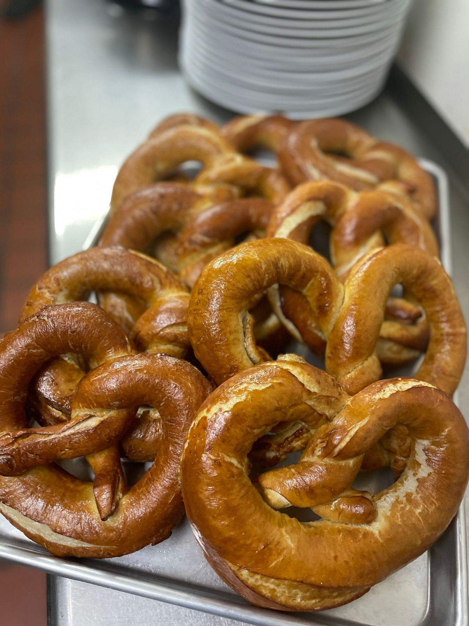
**Question:** How far into the scene is the white ceramic plate at pixel (290, 41), counting from the camera? [centimeters]
**Answer:** 80.3

**Question:** Of the two, the surface at (198, 330) and the surface at (61, 51), which one is farther back?
**Answer:** surface at (61, 51)

**Question:** Compute the depth of the surface at (456, 116) in camera coordinates. [centimeters]
**Answer:** 85.6

**Question:** How distant is the surface at (456, 116) from the white ceramic plate at pixel (290, 41)? [centimeters]
**Answer:** 22.3

**Question:** What depth does the camera see the surface at (102, 69) at? [centimeters]
**Answer:** 100.6

